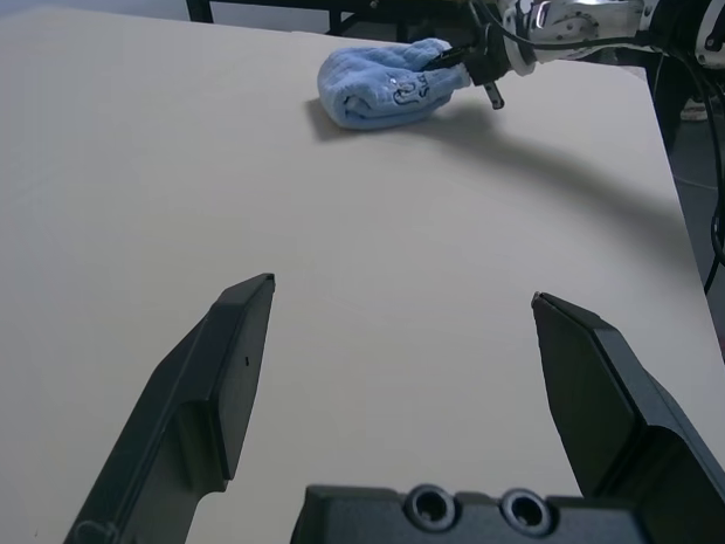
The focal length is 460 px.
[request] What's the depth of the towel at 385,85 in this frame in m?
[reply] 0.496 m
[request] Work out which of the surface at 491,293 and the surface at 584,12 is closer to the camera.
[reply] the surface at 491,293
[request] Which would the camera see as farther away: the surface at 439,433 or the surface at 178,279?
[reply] the surface at 178,279
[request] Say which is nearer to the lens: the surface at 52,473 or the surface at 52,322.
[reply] the surface at 52,473
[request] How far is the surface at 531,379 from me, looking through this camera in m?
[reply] 0.268 m
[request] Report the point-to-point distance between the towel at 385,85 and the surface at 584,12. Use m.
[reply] 0.197 m
